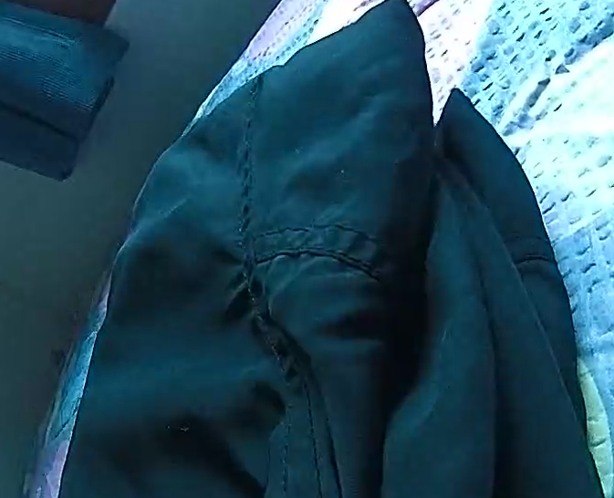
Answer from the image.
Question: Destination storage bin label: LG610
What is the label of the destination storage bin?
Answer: LG610

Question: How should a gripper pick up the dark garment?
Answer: It should pinch a raised fold of the fabric firmly and lift it slowly.

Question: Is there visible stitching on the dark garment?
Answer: Yes, lines of stitching are visible on the dark garment.

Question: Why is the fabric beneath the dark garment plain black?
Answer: The fabric beneath the garment is not plain black; it is light and multicoloured, with blue areas.

Question: Please report the distance between the lens and the spot at pixel 3,27. Use millimeters. Roughly is fine. Don't use digits.
Answer: seven hundred thirty-four millimetres

Question: What's the depth of the bunched black cloth near 367,447 in this frame (millimeters)? Roughly is fine. Don't use digits.
Answer: ninety-five millimetres

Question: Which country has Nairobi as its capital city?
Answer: Kenya

